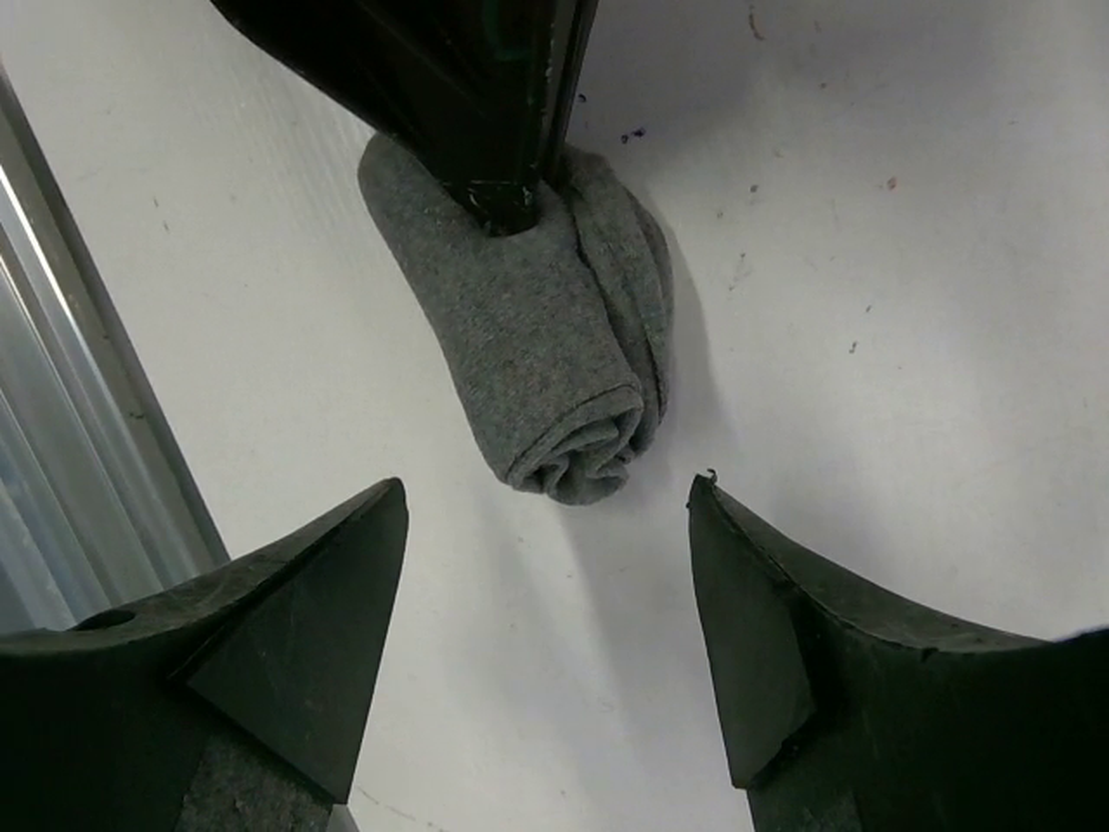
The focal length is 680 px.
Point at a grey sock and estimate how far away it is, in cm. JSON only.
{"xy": [548, 316], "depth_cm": 15.2}
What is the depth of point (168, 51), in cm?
19.7
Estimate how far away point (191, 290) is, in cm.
21.7
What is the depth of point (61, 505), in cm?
25.3
